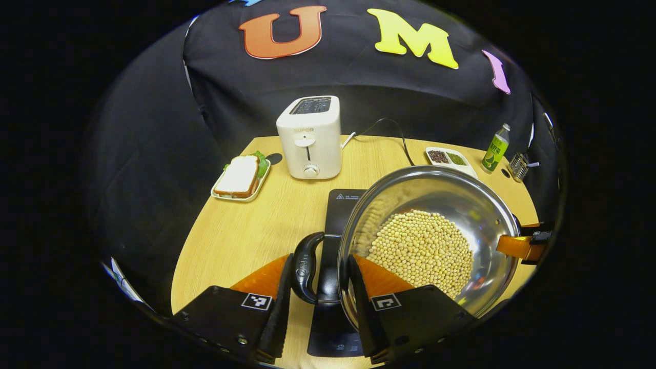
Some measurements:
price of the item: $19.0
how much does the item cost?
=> the item costs $19.0.
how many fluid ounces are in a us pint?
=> there are 16 fluid ounces in a us pint.
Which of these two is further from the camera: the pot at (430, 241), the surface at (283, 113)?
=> the surface at (283, 113)
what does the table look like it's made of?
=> light-colored wood
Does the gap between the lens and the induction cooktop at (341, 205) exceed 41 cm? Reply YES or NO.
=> NO
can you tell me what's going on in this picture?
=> a gripper with orange and black fingers is at a table with a metal pan of pale beans, a white toaster, a sandwich on a plate and a green bottle, with colorful letters on a dark cloth behind.
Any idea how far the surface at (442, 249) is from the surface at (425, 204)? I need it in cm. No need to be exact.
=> 8 cm
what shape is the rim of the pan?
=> round
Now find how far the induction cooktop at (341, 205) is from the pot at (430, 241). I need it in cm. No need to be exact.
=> 15 cm
